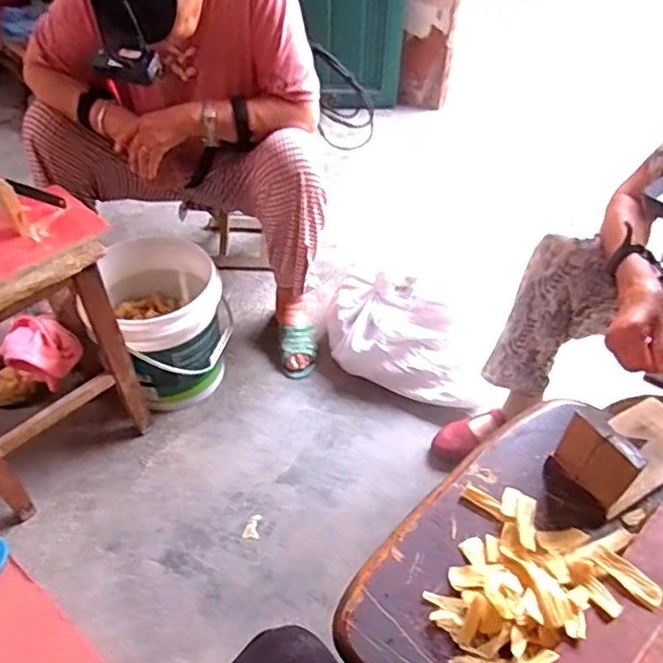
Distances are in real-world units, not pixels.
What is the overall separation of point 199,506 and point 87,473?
22.6 centimetres

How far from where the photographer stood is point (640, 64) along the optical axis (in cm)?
253.8

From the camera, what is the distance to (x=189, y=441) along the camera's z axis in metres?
1.144

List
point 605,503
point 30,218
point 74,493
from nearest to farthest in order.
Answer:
1. point 605,503
2. point 30,218
3. point 74,493

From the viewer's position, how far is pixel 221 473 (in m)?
1.095

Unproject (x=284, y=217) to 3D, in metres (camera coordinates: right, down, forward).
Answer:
(-0.091, -0.195, 1.142)

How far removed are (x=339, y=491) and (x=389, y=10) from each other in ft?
5.156

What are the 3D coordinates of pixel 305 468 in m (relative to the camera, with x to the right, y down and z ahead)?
(-0.052, 0.271, 1.103)

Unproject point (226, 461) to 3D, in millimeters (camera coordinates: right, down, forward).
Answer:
(-206, 261, 1112)

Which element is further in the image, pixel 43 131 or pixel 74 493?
pixel 43 131

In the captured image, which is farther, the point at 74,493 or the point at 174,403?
the point at 174,403

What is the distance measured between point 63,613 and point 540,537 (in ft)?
2.511

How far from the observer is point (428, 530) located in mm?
573

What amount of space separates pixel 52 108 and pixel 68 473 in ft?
2.270

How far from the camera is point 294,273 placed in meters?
1.199

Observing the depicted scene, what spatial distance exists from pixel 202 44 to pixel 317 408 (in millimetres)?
686

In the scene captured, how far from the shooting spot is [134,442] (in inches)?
44.65

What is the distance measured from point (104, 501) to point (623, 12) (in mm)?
2598

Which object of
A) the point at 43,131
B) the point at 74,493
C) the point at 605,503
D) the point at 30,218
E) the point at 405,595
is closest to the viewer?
the point at 405,595

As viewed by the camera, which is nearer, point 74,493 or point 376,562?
point 376,562

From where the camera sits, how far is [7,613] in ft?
2.846

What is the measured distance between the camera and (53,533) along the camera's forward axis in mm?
977

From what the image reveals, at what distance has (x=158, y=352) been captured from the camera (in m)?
1.070
